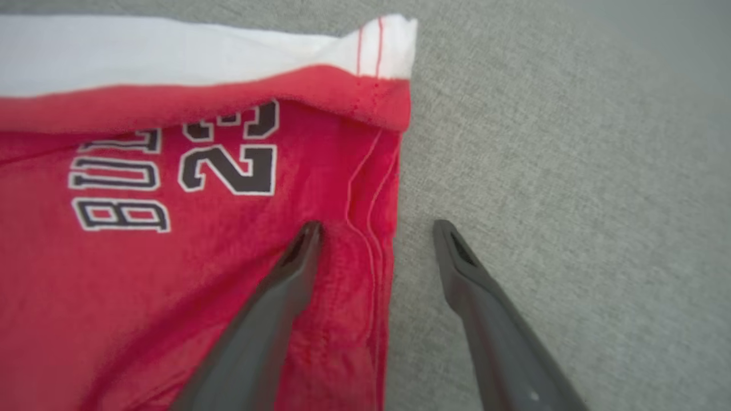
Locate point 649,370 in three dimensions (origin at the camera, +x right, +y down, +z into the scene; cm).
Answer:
(11.2, 6.5, 10.5)

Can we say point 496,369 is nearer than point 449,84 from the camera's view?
Yes

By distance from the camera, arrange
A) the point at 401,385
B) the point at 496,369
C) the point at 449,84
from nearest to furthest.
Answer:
the point at 496,369 < the point at 401,385 < the point at 449,84

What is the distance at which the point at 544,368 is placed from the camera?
56 millimetres

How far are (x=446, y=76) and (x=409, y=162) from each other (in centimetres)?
4.3

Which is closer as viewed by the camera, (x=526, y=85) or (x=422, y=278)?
(x=422, y=278)

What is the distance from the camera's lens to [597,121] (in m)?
0.12

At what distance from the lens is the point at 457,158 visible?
11.0 cm

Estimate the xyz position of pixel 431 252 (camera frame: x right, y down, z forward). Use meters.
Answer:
(0.024, 0.017, 0.102)

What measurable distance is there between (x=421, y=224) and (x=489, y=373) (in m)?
0.05

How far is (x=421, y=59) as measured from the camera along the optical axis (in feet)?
0.38

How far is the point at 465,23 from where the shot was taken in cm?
12.6

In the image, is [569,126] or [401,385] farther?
[569,126]

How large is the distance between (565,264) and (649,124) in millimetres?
86

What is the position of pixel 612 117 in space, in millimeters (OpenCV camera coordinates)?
(113, -41, 125)

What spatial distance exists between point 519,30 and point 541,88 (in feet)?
0.10

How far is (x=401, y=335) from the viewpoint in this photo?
0.10m

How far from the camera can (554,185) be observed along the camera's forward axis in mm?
113

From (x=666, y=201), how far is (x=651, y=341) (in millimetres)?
60

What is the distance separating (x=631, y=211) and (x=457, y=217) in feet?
0.26

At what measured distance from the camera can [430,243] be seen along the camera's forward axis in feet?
0.34

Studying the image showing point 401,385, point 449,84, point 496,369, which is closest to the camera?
point 496,369

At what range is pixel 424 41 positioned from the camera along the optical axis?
11.9 cm
